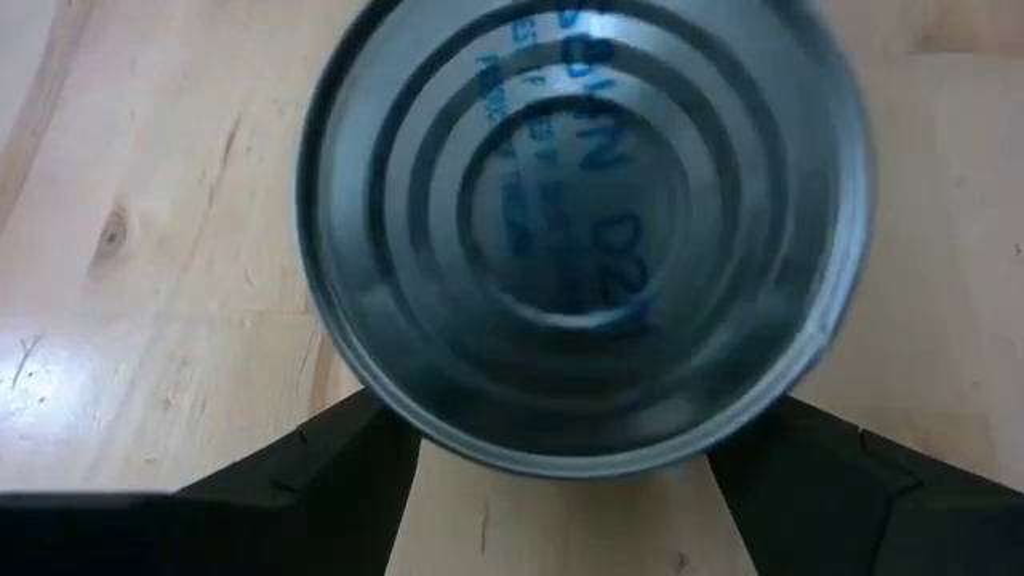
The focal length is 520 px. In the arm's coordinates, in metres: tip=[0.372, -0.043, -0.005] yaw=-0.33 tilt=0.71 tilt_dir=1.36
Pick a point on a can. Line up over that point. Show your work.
Can: pixel (584, 224)
Spot straight below the gripper: (564, 383)
Offset right in the picture ≈ 0.004 m
Offset up in the picture ≈ 0.016 m
Picture right, in the arm's axes = (cos(yaw), sin(yaw)) = (cos(-0.33), sin(-0.33)) = (0.946, -0.324)
Picture up, in the arm's axes = (-sin(yaw), cos(yaw)) = (0.324, 0.946)
Move = offset right · picture right + offset up · picture up = 0.004 · (0.946, -0.324) + 0.016 · (0.324, 0.946) = (0.009, 0.014) m
New position = tip + move = (0.372, -0.043) + (0.009, 0.014) = (0.381, -0.029) m
Distance to move = √(0.009² + 0.014²) = 0.017 m
Lined up before moving (within 0.02 m)? 0.017 < 0.02, so yes
